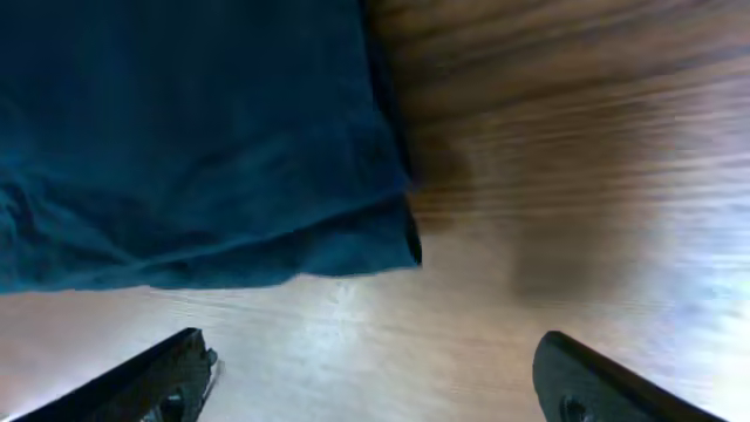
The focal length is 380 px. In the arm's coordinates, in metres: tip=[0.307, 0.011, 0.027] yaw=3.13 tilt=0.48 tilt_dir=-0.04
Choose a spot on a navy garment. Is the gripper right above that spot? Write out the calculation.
Navy garment: pixel (204, 171)
Spot straight below the gripper: (427, 270)
Offset right in the image ≈ -0.091 m
Offset up in the image ≈ 0.023 m
Image right, in the arm's axes = (cos(yaw), sin(yaw)) = (cos(3.13), sin(3.13)) = (-1.000, 0.012)
Image up, in the arm's axes = (-sin(yaw), cos(yaw)) = (-0.012, -1.000)
Move = offset right · image right + offset up · image up = -0.091 · (-1.000, 0.012) + 0.023 · (-0.012, -1.000) = (0.091, -0.024) m
Goal = tip + move = (0.307, 0.011) + (0.091, -0.024) = (0.398, -0.013) m
Distance to move = √(0.091² + (-0.024)²) = 0.094 m
Lined up (within 0.02 m)? 0.094 ≥ 0.02, so no
